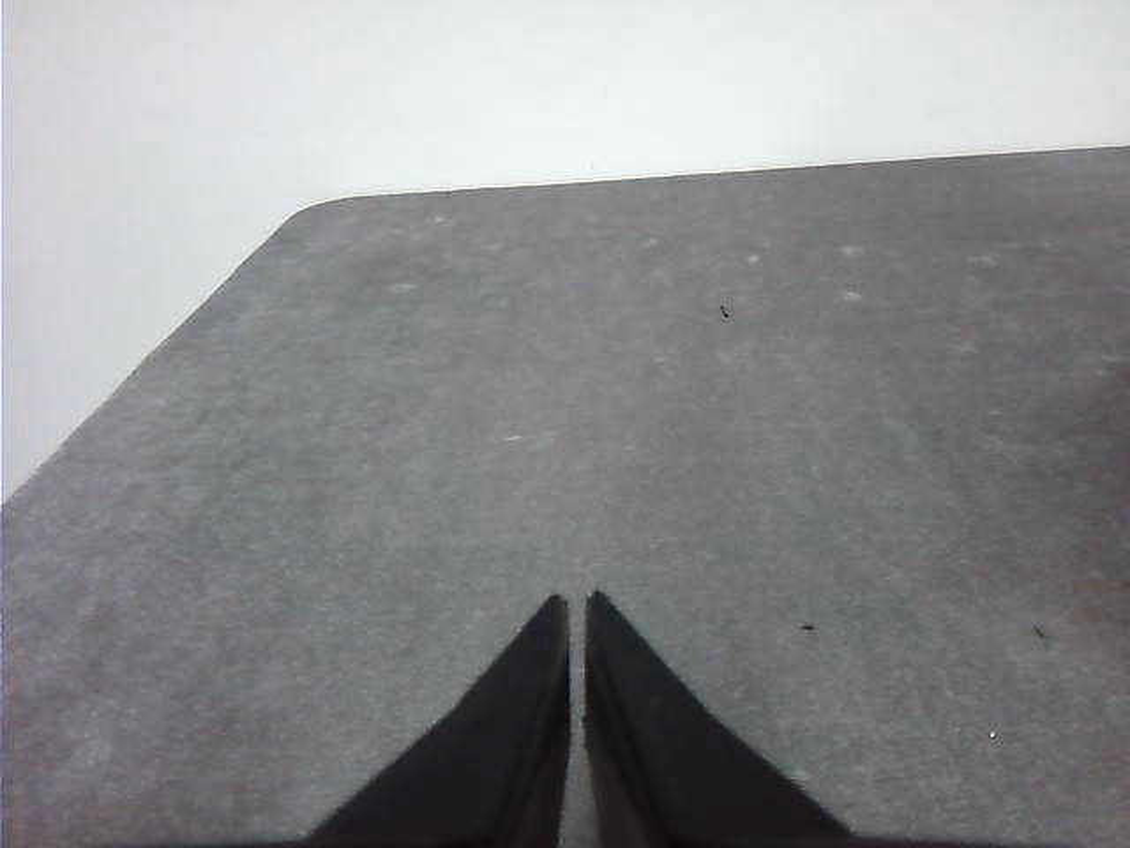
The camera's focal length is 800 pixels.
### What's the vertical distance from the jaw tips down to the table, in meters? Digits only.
0.117

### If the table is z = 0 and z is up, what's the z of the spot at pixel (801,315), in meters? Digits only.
0.000

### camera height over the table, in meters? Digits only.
0.208

